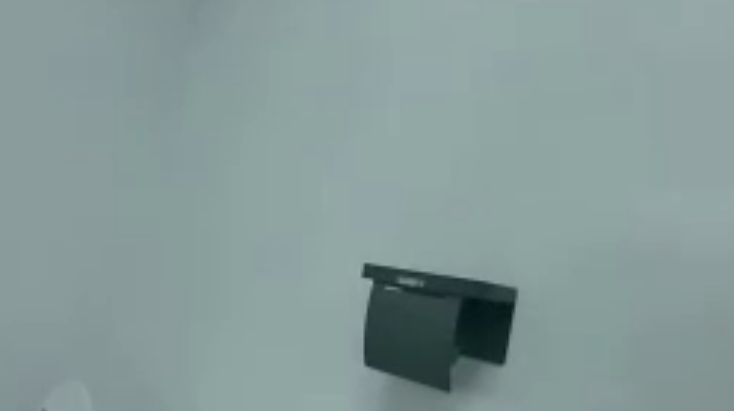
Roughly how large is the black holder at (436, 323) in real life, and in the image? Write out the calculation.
True span ~ 18.2 cm
Edge pixels: (366, 321), (507, 343)
Span in pixels = sqrt((507 - 366)**2 + (343 - 321)**2) = 143 px
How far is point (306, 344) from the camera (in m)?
0.747
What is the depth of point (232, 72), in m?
1.119
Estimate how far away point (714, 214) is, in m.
0.447
